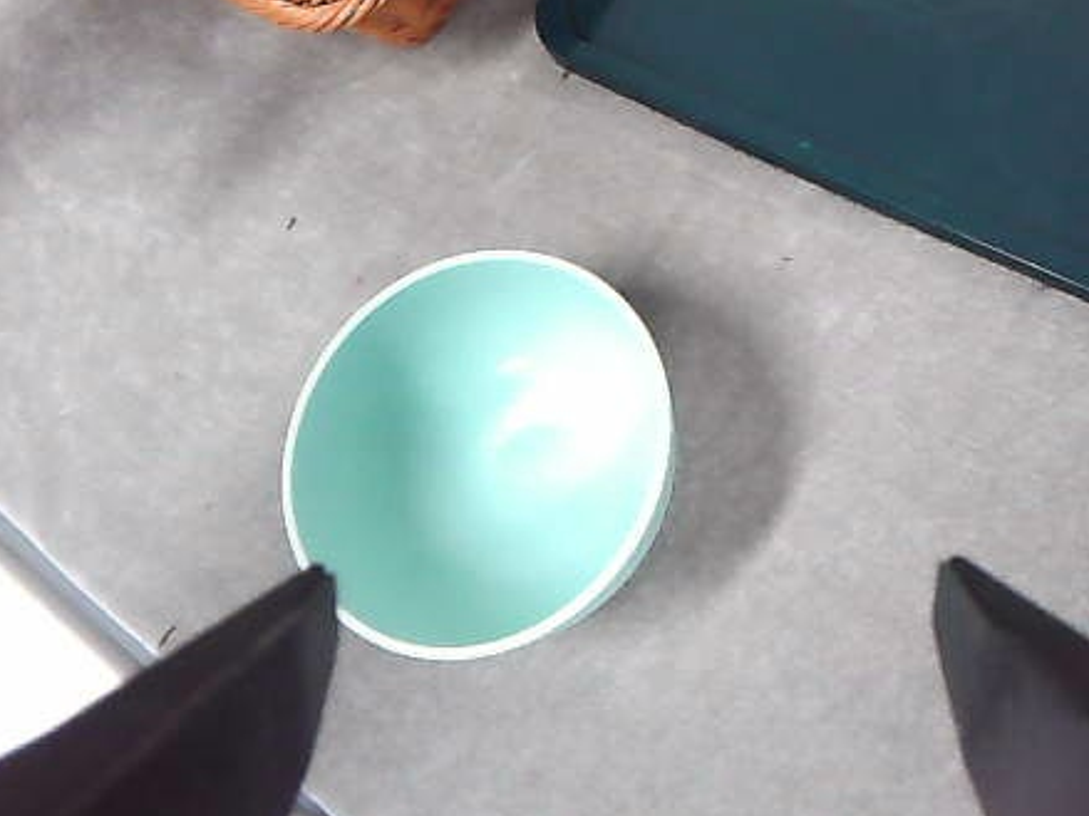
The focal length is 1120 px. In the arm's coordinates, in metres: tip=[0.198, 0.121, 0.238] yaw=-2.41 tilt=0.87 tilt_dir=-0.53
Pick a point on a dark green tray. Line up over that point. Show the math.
Dark green tray: at (1075, 35)
Spot straight below the gripper: (894, 758)
Offset right in the picture ≈ 0.080 m
Offset up in the picture ≈ 0.217 m
Picture right, in the arm's axes = (cos(yaw), sin(yaw)) = (cos(-2.41), sin(-2.41)) = (-0.744, -0.668)
Picture up, in the arm's axes = (-sin(yaw), cos(yaw)) = (0.668, -0.744)
Move = offset right * picture right + offset up * picture up = 0.080 * (-0.744, -0.668) + 0.217 * (0.668, -0.744) = (0.085, -0.215) m
Goal = tip + move = (0.198, 0.121) + (0.085, -0.215) = (0.283, -0.094) m
Distance to move = sqrt(0.085^2 + (-0.215)^2) = 0.231 m
Already lined up (within 0.02 m)? 0.231 >= 0.02, so no
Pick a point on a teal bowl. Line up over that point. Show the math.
Teal bowl: at (480, 442)
Spot straight below the gripper: (894, 758)
Offset right in the picture ≈ -0.126 m
Offset up in the picture ≈ 0.101 m
Picture right, in the arm's axes = (cos(yaw), sin(yaw)) = (cos(-2.41), sin(-2.41)) = (-0.744, -0.668)
Picture up, in the arm's axes = (-sin(yaw), cos(yaw)) = (0.668, -0.744)
Move = offset right * picture right + offset up * picture up = -0.126 * (-0.744, -0.668) + 0.101 * (0.668, -0.744) = (0.161, 0.009) m
Goal = tip + move = (0.198, 0.121) + (0.161, 0.009) = (0.359, 0.130) m
Distance to move = sqrt(0.161^2 + 0.009^2) = 0.161 m
Already lined up (within 0.02 m)? 0.161 >= 0.02, so no
